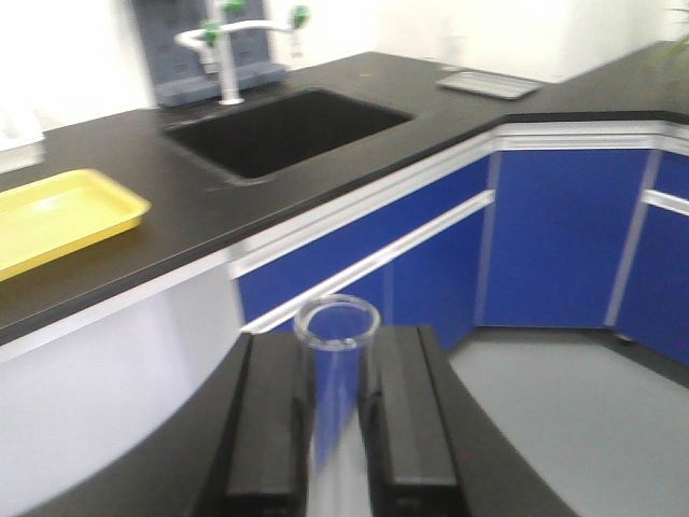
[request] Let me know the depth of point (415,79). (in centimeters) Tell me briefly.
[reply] The camera is separated from point (415,79) by 155.6 centimeters.
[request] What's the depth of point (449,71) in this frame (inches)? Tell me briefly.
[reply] Point (449,71) is at a depth of 63.1 inches.
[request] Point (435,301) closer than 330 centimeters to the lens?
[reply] Yes
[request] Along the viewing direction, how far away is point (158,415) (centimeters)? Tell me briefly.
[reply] From the viewpoint of this photo, point (158,415) is 94.9 centimeters away.
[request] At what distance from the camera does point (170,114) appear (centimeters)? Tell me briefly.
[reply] The range from the camera to point (170,114) is 137.2 centimeters.
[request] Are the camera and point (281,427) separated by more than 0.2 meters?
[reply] No
